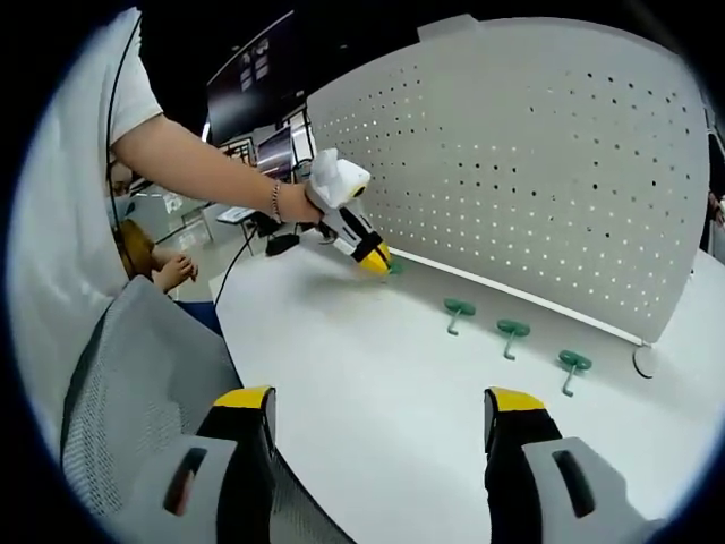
Operator: Which would the camera see as farther away: the point at [562, 169] or the point at [367, 124]?
Robot: The point at [367, 124]
Operator: How far off is the point at [491, 88] from whoever took this picture, in cm? A rough figure will do.
Robot: 19 cm
Operator: What is the distance between the point at [491, 88] and the point at [290, 99], measured point to point, in cm? A rough figure will do.
Robot: 61 cm
Operator: For this image, determine the depth of the point at [366, 392]. I need it in cm. A rough figure will do.
Robot: 23 cm
